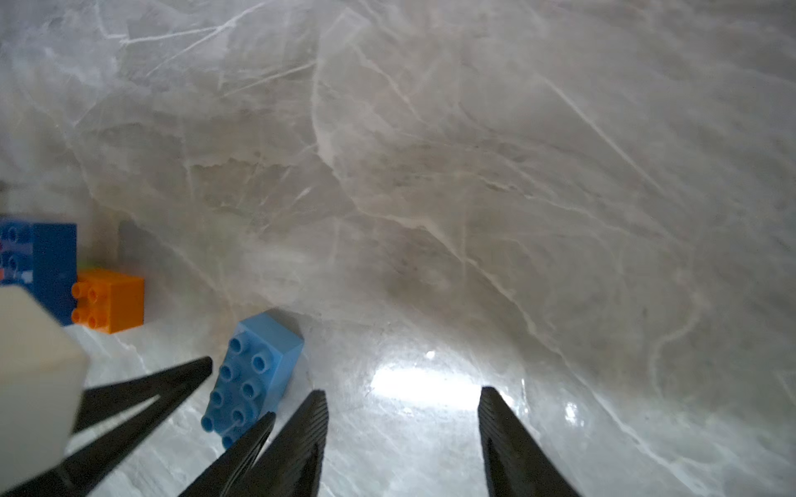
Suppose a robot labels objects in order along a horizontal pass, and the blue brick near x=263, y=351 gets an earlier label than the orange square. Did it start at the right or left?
right
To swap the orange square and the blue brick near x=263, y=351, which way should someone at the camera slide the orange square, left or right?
right
